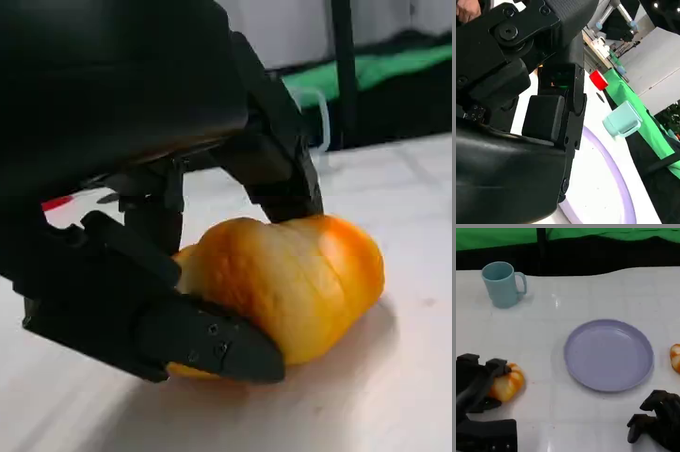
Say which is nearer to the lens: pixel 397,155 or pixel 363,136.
pixel 397,155
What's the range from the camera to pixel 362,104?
approximately 0.507 m
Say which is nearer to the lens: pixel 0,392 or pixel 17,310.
pixel 0,392
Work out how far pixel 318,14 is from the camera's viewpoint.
approximately 1.453 m
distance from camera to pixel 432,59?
approximately 0.476 m
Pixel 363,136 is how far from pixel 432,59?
approximately 0.133 m
